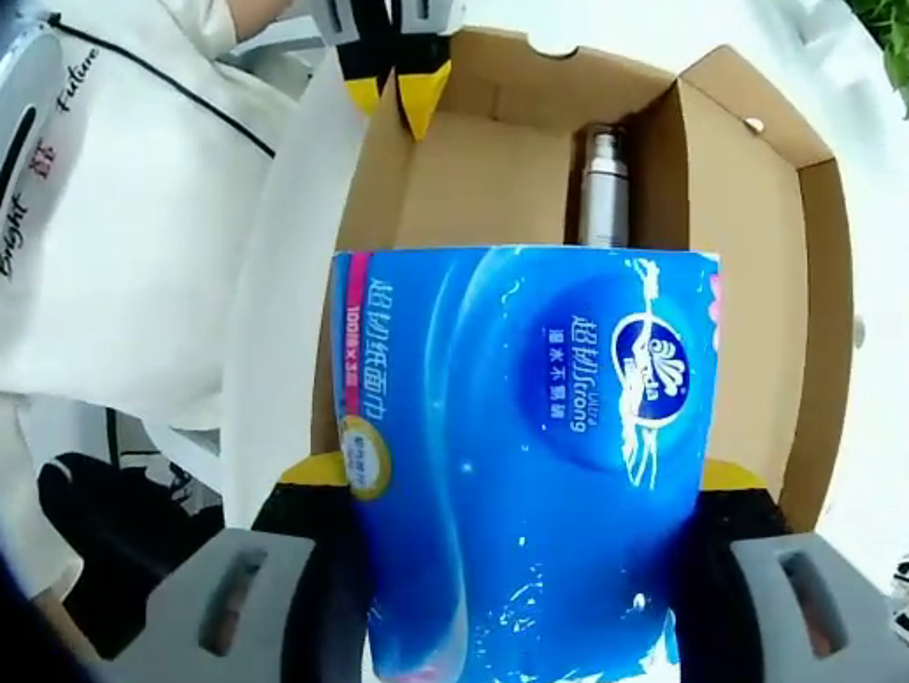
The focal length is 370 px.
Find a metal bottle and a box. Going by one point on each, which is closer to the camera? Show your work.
Metal bottle: at (601, 188), depth ≈ 22.6 cm
Box: at (760, 373), depth ≈ 18.1 cm
Depths: 18.1 < 22.6
Closer: box
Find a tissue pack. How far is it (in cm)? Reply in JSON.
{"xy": [523, 460], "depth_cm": 6.5}
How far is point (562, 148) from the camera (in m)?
0.258
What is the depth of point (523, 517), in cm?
6.2
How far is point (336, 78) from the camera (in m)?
0.244
